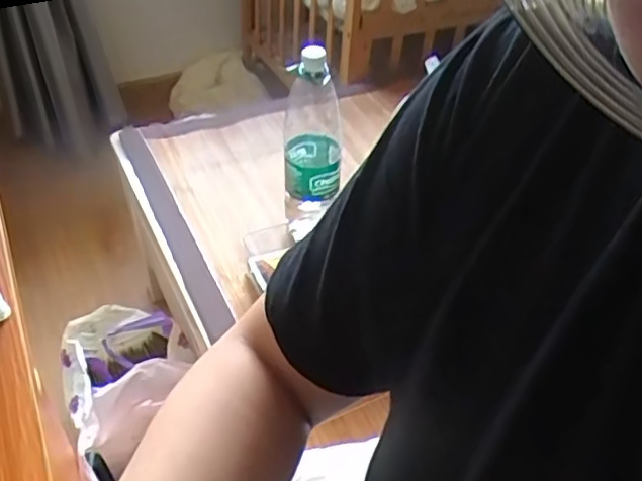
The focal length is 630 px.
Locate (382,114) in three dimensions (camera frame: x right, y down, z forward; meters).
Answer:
(0.131, -0.268, 1.344)

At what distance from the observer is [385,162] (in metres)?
0.32

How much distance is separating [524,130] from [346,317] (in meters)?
0.14

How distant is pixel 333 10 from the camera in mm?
1355

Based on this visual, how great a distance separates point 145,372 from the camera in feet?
3.23

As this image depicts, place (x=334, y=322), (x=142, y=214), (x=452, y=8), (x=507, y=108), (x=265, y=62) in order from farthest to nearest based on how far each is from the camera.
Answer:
(x=265, y=62), (x=452, y=8), (x=142, y=214), (x=334, y=322), (x=507, y=108)

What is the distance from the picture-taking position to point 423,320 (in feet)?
1.00

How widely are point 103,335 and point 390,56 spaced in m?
0.84

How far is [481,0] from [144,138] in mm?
847

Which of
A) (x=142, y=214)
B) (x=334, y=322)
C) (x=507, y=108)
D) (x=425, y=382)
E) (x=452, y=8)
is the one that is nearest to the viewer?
(x=507, y=108)

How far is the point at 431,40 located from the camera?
144.5cm

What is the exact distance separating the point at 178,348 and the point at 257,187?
0.34m

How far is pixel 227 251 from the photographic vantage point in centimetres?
123.2

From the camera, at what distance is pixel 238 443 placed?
36.2 centimetres

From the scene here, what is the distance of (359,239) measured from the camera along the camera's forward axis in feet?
1.12

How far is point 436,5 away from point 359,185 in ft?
3.88

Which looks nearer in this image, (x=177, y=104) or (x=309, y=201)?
(x=309, y=201)

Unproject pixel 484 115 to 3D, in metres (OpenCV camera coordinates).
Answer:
(0.072, -0.055, 0.276)

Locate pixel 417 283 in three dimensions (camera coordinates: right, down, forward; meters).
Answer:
(0.047, 0.021, 0.311)

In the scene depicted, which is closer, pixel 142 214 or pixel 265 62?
pixel 142 214

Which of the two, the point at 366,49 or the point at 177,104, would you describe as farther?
the point at 177,104

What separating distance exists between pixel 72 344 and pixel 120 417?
20.6cm

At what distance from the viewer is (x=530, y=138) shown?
10.15 inches
